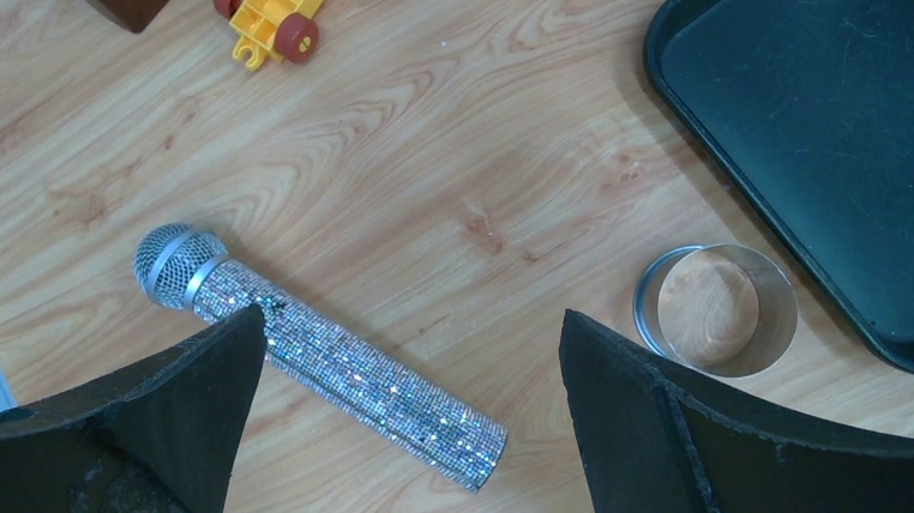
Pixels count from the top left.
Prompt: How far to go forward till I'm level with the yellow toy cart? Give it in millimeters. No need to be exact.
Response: ~226 mm

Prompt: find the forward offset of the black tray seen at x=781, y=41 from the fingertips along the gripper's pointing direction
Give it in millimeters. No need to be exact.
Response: ~197 mm

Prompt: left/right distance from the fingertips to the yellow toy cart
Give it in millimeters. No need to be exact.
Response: left by 85 mm

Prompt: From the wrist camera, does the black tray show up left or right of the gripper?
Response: right

